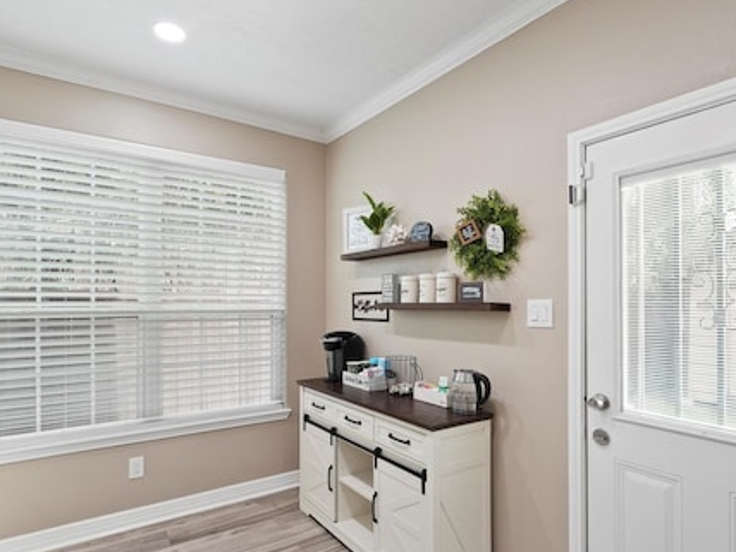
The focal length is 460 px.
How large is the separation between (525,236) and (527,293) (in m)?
0.26

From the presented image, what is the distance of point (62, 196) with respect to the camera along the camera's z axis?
267 centimetres

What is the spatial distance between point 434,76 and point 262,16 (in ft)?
3.21

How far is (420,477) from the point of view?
2.00 m

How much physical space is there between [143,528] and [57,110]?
8.33 ft

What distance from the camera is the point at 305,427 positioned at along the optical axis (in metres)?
2.93

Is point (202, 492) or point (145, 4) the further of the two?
point (202, 492)

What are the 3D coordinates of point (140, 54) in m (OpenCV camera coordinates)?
(-1.25, -1.20, 2.59)

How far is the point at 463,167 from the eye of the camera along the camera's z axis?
8.10ft

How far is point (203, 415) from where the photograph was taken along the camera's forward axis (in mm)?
3073

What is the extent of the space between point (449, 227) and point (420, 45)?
38.2 inches

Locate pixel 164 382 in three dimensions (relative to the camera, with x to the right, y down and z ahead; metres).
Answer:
(-1.34, 0.71, 2.97)

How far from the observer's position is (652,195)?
5.51 ft

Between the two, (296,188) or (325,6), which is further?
(296,188)

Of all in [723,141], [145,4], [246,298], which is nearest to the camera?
[723,141]

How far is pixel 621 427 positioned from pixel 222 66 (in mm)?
2722

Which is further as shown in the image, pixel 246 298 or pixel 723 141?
pixel 246 298

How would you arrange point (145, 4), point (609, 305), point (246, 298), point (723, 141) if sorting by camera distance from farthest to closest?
point (246, 298) → point (145, 4) → point (609, 305) → point (723, 141)

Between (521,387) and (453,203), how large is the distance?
104 centimetres

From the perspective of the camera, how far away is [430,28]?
2352 mm

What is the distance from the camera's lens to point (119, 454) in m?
2.77

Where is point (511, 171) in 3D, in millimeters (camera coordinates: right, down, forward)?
(678, -489, 2197)

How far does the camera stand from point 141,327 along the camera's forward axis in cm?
290
